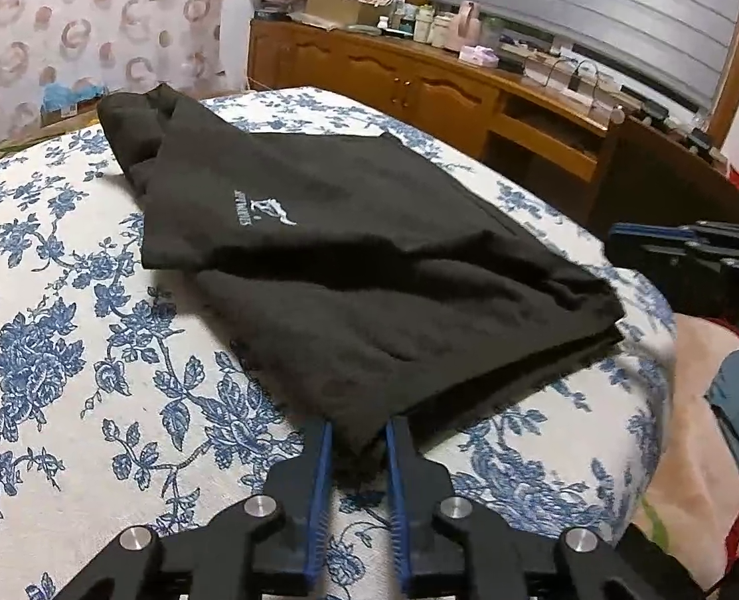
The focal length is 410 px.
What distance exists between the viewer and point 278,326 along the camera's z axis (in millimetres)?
141

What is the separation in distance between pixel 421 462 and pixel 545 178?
154.2 cm

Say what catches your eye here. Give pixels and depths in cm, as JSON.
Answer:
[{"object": "blue-flowered white cushion", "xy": [4, 349], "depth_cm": 12.4}]

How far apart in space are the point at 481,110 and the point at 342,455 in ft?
4.322

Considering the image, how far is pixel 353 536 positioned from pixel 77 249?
19.3 centimetres

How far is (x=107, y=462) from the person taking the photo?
0.350ft

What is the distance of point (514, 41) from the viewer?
137.4cm

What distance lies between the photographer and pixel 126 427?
0.386 ft

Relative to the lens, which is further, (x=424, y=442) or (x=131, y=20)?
(x=131, y=20)

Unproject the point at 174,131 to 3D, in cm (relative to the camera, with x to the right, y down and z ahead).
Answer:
(-10.4, -9.2, 19.1)

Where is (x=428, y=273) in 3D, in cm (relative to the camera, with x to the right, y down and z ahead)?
(2.5, -1.1, 17.3)

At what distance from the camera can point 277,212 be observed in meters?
0.179

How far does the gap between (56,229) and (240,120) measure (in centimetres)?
20.2

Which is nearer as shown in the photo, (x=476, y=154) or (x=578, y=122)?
(x=578, y=122)

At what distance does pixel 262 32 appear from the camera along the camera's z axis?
69.24 inches

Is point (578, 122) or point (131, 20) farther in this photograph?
point (131, 20)

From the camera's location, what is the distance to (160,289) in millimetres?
169

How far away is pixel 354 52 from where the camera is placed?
56.78 inches
